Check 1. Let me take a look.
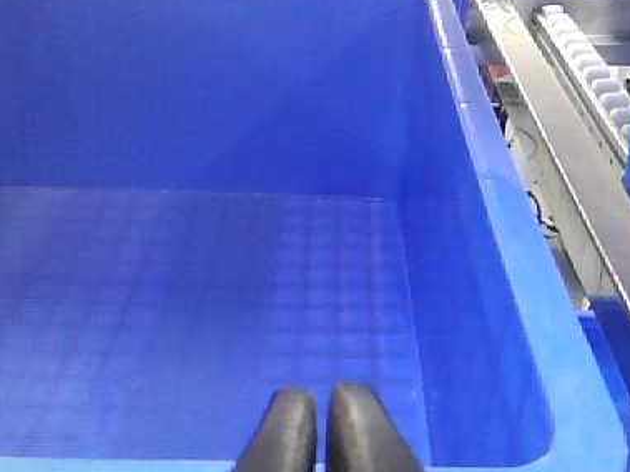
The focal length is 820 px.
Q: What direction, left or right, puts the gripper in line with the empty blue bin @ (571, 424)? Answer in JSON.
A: {"result": "right"}
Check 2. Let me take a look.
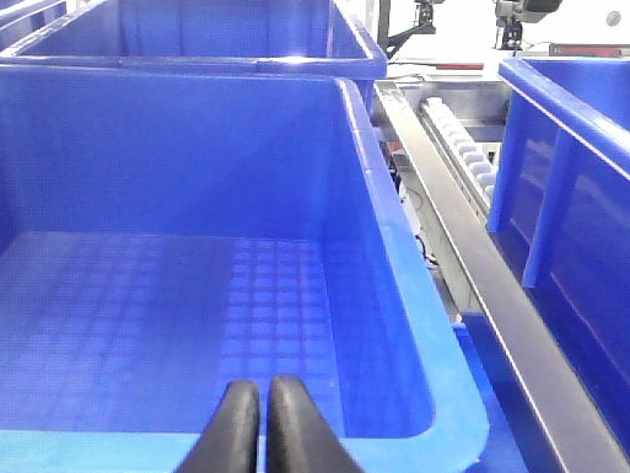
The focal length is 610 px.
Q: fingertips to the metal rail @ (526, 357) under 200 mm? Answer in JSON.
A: {"result": false}
